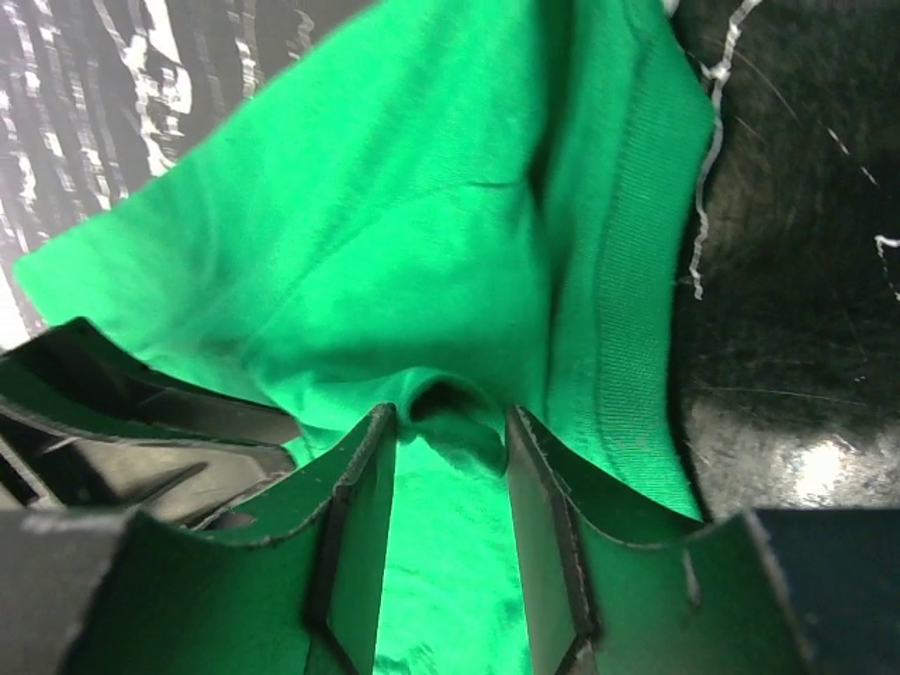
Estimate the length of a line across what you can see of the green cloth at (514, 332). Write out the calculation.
Actual size ≈ 19.0 cm
Endpoints: (276, 79), (684, 512)
Size in the image = √((684 − 276)² + (512 − 79)²) = 595 px
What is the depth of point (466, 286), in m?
0.166
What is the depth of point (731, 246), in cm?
12.2
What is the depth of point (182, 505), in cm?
23.8
